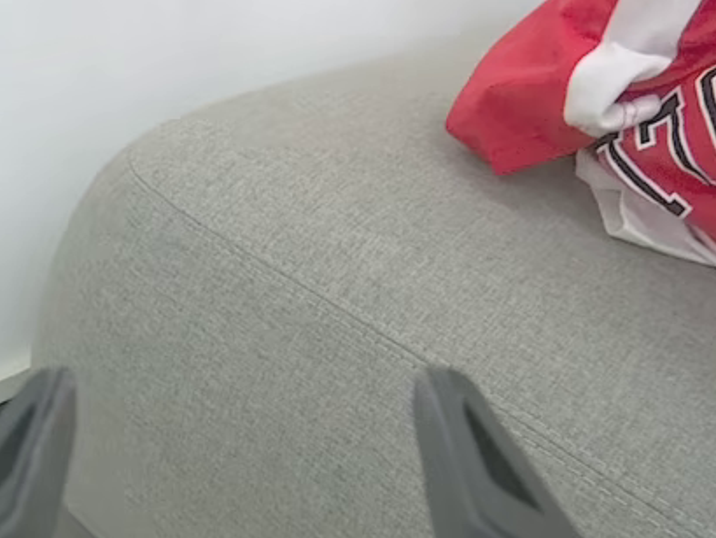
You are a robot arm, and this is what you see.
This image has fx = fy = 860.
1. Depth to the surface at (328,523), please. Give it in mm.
371 millimetres
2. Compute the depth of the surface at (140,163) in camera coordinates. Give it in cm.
43.1 centimetres
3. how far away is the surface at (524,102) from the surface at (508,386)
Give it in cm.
14.4 centimetres
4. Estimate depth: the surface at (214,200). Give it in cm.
41.1 centimetres
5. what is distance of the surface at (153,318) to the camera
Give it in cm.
40.7 centimetres
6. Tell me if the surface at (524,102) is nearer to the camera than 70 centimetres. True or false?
True
